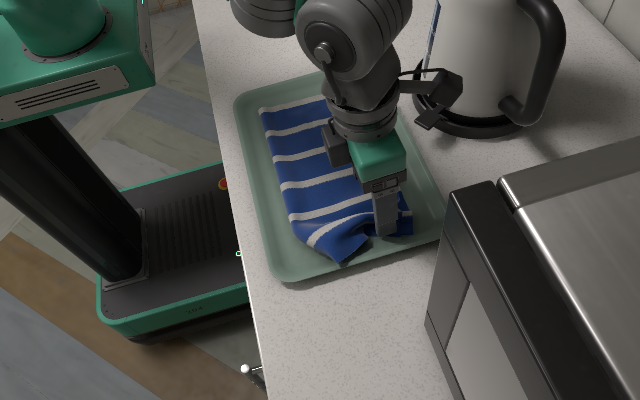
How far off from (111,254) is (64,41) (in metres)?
0.61

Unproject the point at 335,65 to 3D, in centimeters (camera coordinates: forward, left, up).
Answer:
(37.0, -1.2, 10.6)

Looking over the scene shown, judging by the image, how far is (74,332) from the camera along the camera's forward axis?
1548 mm

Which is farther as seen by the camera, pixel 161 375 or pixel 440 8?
pixel 161 375

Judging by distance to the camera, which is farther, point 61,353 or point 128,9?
point 61,353

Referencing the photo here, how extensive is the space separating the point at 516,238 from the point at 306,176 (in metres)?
0.40

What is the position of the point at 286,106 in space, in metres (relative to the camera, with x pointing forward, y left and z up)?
(0.712, 0.051, 0.142)

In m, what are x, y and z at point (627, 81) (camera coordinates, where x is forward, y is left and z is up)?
(0.666, -0.435, 0.168)

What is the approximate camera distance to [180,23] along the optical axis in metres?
2.41

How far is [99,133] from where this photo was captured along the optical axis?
2.04 meters

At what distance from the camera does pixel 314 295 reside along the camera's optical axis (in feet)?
1.80

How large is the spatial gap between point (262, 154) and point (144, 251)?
854 mm

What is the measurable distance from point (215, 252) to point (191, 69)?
117.6 centimetres

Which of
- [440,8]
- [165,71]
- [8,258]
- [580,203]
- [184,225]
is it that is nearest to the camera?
[580,203]

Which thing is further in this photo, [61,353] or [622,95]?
[61,353]

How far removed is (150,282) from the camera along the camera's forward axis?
132.7 centimetres

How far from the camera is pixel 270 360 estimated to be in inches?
20.22

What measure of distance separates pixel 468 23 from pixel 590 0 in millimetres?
356

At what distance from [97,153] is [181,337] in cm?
93.8

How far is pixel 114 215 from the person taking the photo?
1241 millimetres

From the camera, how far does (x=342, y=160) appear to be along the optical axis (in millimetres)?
490

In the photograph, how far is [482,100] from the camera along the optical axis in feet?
1.96

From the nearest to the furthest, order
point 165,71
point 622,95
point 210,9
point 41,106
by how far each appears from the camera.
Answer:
1. point 622,95
2. point 41,106
3. point 210,9
4. point 165,71
